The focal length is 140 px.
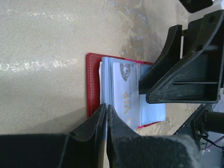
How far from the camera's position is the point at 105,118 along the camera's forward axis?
10.3cm

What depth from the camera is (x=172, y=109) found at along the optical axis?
0.299 meters

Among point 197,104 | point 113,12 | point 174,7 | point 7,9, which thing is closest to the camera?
point 7,9

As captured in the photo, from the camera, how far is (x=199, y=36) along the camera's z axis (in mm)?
152

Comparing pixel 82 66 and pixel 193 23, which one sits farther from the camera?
pixel 193 23

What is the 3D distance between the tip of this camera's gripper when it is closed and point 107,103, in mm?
5

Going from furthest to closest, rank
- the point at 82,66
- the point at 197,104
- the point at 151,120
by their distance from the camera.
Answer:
the point at 197,104 > the point at 151,120 > the point at 82,66

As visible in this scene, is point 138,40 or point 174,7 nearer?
point 138,40

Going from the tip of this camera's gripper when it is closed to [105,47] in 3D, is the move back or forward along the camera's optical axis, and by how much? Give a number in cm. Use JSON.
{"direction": "forward", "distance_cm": 2.1}

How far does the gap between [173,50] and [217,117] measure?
0.324 m

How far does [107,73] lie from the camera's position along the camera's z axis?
0.150 metres

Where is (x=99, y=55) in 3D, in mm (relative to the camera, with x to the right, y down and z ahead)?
(-18, -35, 160)

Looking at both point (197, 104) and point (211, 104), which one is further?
point (211, 104)

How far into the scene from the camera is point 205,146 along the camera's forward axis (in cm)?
43.6

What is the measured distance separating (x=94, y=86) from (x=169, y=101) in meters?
0.088

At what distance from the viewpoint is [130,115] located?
17.7 centimetres

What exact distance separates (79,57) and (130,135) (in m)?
0.102

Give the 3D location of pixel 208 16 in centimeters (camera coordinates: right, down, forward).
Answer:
(10.4, -7.6, 14.9)

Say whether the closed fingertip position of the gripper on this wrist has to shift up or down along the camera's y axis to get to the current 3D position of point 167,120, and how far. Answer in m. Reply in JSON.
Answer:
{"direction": "down", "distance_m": 0.050}

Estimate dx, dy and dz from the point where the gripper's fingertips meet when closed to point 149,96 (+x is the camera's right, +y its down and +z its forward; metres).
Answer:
(0.048, -0.012, 0.006)

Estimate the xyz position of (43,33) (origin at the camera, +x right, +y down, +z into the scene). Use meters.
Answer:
(-0.063, -0.046, 0.120)

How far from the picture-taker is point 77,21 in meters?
0.143

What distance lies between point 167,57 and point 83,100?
0.135 metres

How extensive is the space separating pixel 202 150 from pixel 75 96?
1.544 ft

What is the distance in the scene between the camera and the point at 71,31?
5.46 inches

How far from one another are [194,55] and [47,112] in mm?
159

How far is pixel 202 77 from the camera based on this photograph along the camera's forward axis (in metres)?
0.162
